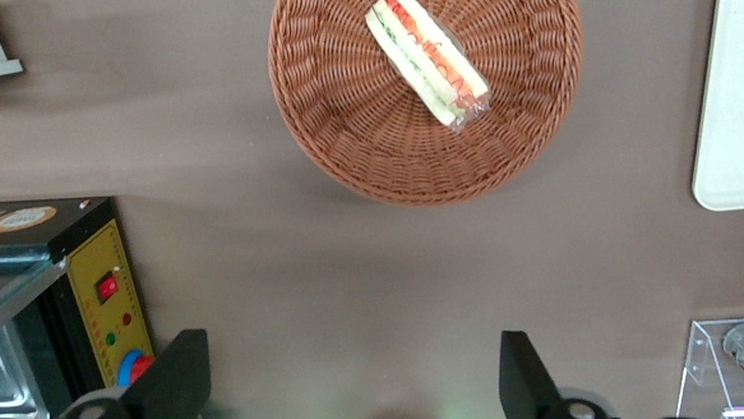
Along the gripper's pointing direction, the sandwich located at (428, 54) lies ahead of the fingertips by twenty-eight centimetres.
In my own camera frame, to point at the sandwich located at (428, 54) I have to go up.
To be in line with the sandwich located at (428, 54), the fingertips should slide four centimetres to the right.
